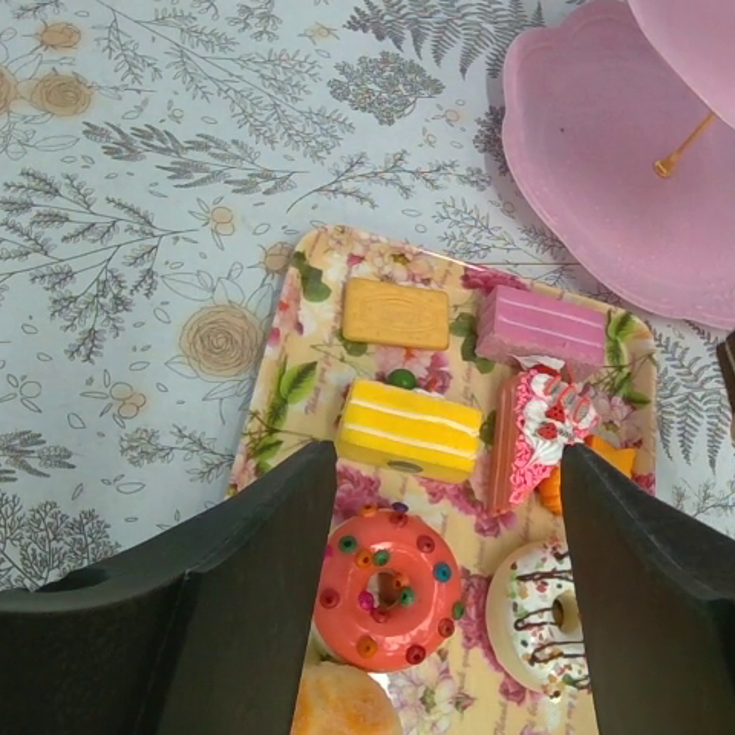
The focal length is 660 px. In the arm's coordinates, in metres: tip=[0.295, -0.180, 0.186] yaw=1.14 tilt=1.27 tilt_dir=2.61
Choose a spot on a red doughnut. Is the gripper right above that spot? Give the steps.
Red doughnut: at (382, 628)
Going straight down, the gripper lands at: (344, 541)
Offset right in the image ≈ 0.017 m
Offset up in the image ≈ -0.035 m
Image right, in the arm's axes = (cos(yaw), sin(yaw)) = (cos(1.14), sin(1.14)) = (0.418, 0.909)
Image up, in the arm's axes = (-sin(yaw), cos(yaw)) = (-0.909, 0.418)
Move = offset right · image right + offset up · image up = 0.017 · (0.418, 0.909) + (-0.035) · (-0.909, 0.418) = (0.039, 0.001) m
New position = tip + move = (0.295, -0.180) + (0.039, 0.001) = (0.334, -0.179) m
Distance to move = √(0.039² + 0.001²) = 0.039 m
Lined up (within 0.02 m)? 0.039 ≥ 0.02, so no
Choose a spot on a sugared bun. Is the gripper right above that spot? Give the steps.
Sugared bun: at (345, 708)
Going straight down, the gripper lands at: (344, 541)
Offset right in the image ≈ 0.004 m
Offset up in the image ≈ -0.063 m
Image right, in the arm's axes = (cos(yaw), sin(yaw)) = (cos(1.14), sin(1.14)) = (0.418, 0.909)
Image up, in the arm's axes = (-sin(yaw), cos(yaw)) = (-0.909, 0.418)
Move = offset right · image right + offset up · image up = 0.004 · (0.418, 0.909) + (-0.063) · (-0.909, 0.418) = (0.059, -0.023) m
New position = tip + move = (0.295, -0.180) + (0.059, -0.023) = (0.354, -0.203) m
Distance to move = √(0.059² + (-0.023)²) = 0.063 m
Lined up (within 0.02 m)? 0.063 ≥ 0.02, so no
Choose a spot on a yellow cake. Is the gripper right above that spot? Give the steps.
Yellow cake: at (409, 432)
Going straight down, the gripper lands at: (344, 541)
Offset right in the image ≈ 0.027 m
Offset up in the image ≈ 0.050 m
Image right, in the arm's axes = (cos(yaw), sin(yaw)) = (cos(1.14), sin(1.14)) = (0.418, 0.909)
Image up, in the arm's axes = (-sin(yaw), cos(yaw)) = (-0.909, 0.418)
Move = offset right · image right + offset up · image up = 0.027 · (0.418, 0.909) + 0.050 · (-0.909, 0.418) = (-0.034, 0.045) m
New position = tip + move = (0.295, -0.180) + (-0.034, 0.045) = (0.261, -0.135) m
Distance to move = √((-0.034)² + 0.045²) = 0.056 m
Lined up (within 0.02 m)? 0.056 ≥ 0.02, so no
